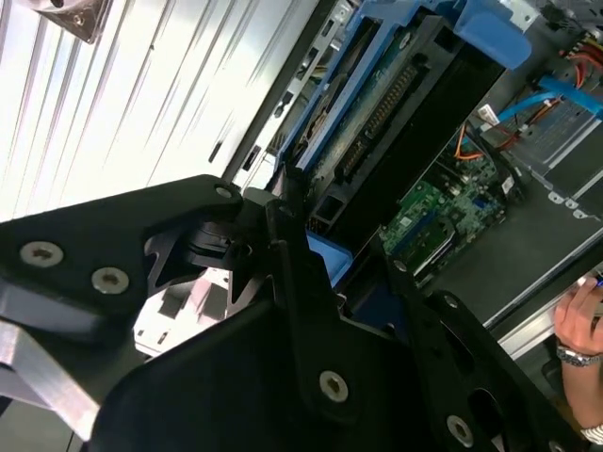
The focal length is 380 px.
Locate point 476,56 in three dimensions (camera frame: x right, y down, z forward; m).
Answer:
(0.046, -0.044, 0.097)

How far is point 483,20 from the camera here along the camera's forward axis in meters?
0.089

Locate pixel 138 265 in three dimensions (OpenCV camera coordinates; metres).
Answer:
(-0.032, 0.008, 0.073)

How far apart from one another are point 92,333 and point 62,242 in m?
0.019

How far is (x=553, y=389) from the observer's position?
79.4 cm

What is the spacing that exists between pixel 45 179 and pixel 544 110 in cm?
64.8

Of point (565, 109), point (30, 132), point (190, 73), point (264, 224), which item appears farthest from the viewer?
point (30, 132)

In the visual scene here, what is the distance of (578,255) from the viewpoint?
0.368m

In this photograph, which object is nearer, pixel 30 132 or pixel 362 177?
pixel 362 177

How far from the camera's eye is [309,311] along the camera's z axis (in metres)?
0.078

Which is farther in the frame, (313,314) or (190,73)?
(190,73)

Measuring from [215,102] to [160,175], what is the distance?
0.449 feet

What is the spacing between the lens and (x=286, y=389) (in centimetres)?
6.5

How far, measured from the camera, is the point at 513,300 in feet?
1.326

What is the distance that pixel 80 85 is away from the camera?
47.0 centimetres

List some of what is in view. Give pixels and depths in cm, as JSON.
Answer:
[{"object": "disk", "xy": [377, 104], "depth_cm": 11.1}]

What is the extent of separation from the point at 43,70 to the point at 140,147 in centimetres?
14.3

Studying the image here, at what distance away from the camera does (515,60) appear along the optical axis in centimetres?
9.3
